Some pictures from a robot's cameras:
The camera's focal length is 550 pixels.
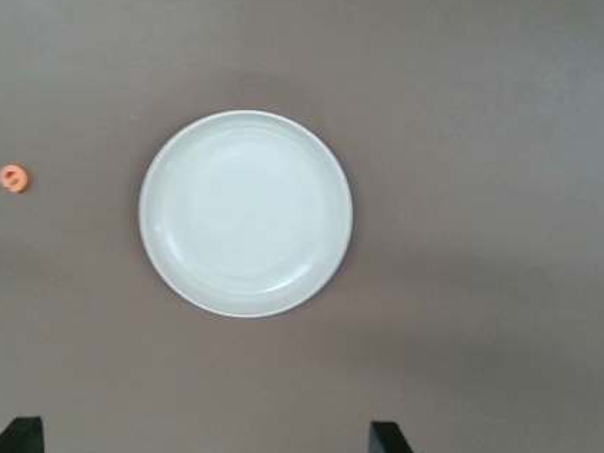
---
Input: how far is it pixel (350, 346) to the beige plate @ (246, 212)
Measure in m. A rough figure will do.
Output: 0.18 metres
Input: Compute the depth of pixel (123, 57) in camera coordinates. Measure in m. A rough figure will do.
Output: 0.50 metres
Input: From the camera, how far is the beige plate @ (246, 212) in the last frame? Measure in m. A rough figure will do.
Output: 0.54 metres
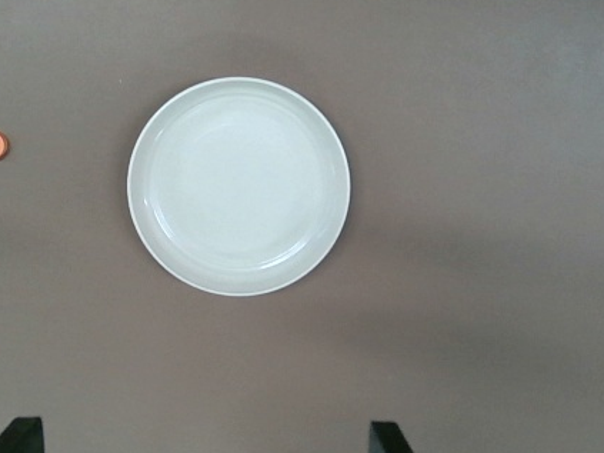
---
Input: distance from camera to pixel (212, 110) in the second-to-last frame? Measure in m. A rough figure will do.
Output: 0.52 metres
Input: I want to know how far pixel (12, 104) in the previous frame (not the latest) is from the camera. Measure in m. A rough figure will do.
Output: 0.51 metres
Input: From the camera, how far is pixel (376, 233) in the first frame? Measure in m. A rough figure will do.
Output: 0.55 metres
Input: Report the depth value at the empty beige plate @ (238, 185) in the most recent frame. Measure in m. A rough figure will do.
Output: 0.51 metres
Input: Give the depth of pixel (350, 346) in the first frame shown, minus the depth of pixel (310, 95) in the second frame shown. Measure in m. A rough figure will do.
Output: 0.08 metres
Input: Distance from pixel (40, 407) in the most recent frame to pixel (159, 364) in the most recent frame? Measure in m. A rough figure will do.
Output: 0.14 metres
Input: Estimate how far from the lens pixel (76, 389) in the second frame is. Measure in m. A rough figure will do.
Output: 0.55 metres
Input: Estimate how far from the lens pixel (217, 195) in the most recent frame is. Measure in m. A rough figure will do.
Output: 0.51 metres
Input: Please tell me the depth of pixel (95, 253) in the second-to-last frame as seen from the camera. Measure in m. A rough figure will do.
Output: 0.54 metres
